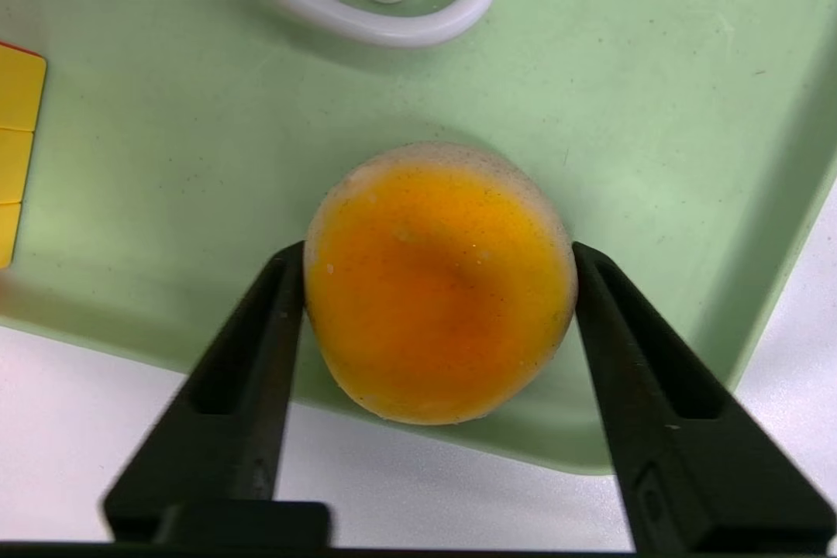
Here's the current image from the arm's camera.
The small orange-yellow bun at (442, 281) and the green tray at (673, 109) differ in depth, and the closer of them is the small orange-yellow bun.
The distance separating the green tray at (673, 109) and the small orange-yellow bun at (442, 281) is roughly 3.0 in.
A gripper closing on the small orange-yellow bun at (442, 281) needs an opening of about 2.4 in.
